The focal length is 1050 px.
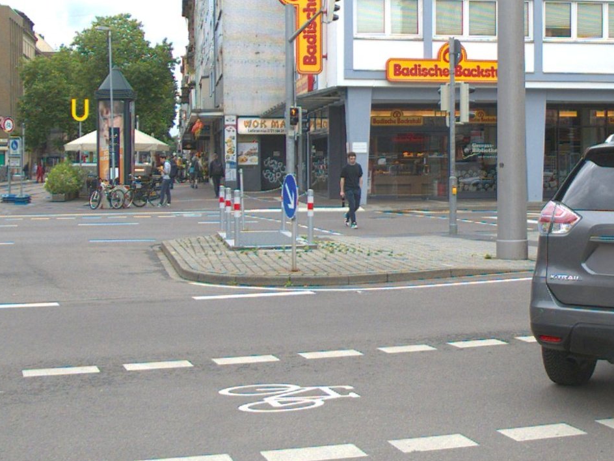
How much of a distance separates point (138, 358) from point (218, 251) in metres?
9.54

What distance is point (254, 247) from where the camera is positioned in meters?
18.2

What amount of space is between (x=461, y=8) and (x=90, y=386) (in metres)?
29.5

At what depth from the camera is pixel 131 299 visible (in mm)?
12378

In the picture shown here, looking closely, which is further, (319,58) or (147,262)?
(319,58)

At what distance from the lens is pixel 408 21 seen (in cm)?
3480

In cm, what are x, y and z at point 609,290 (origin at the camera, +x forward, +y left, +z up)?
(611, -179, -34)

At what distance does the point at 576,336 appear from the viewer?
20.9 feet

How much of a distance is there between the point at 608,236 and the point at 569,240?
0.80ft

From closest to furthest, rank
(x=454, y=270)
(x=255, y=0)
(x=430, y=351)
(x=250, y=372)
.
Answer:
(x=250, y=372), (x=430, y=351), (x=454, y=270), (x=255, y=0)

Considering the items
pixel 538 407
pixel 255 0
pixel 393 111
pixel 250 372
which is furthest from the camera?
pixel 255 0

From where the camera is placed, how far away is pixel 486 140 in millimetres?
40911

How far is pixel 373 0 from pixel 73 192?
1854cm

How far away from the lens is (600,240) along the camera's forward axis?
6.16 meters

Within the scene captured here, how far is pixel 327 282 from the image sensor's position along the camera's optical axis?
1386 centimetres

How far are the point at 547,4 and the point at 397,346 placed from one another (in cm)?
2874

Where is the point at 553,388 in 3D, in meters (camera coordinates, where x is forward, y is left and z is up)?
(6.48, -1.53, -0.93)

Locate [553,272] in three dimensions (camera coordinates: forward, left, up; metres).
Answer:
(6.41, -1.52, -0.25)

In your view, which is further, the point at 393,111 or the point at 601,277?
the point at 393,111

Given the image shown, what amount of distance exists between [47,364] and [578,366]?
13.0ft

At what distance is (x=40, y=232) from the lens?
24967 millimetres

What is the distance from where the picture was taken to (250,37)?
1899 inches

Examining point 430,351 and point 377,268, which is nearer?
point 430,351
